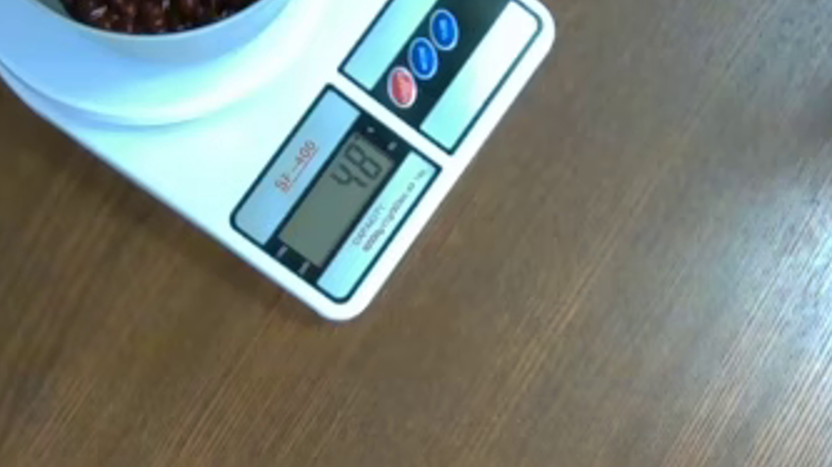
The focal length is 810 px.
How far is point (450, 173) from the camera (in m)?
0.320
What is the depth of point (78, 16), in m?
0.287
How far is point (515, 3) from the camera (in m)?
0.323
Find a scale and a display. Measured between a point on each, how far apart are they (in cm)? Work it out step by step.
Scale: pixel (301, 138), depth ~ 31.3 cm
Display: pixel (341, 196), depth ~ 31.5 cm
Difference across the image ~ 2.7 cm
Depth difference = 31.5 - 31.3 = 0.2 cm
Total distance = sqrt(difference across the image**2 + depth difference**2) = sqrt(2.7**2 + 0.2**2) = 2.7 cm
